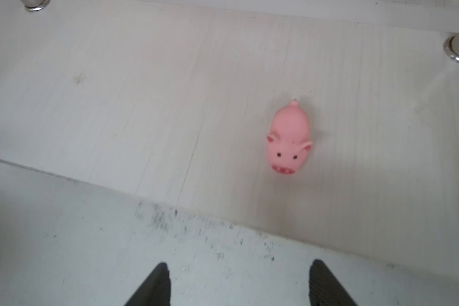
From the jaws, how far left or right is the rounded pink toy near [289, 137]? 3.7 centimeters to the right
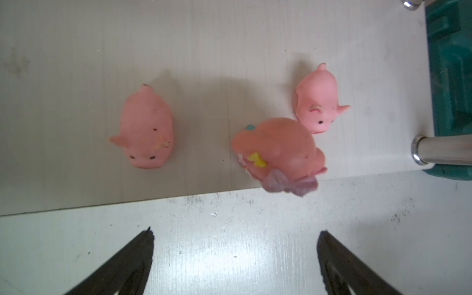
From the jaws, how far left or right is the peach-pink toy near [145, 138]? 5.4 centimeters to the left
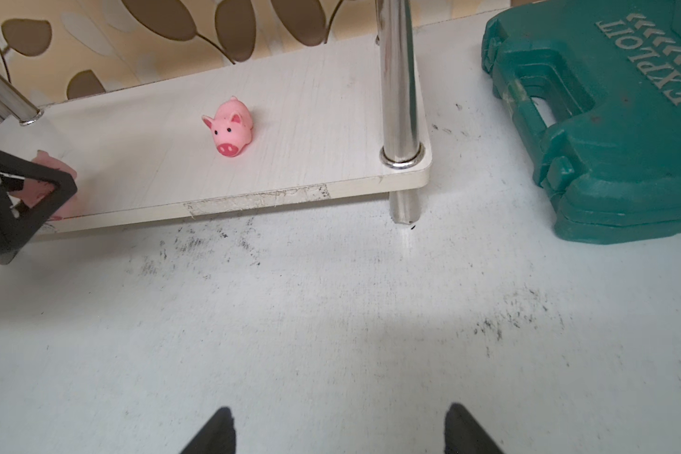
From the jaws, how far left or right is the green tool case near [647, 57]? 22.8 centimeters to the right
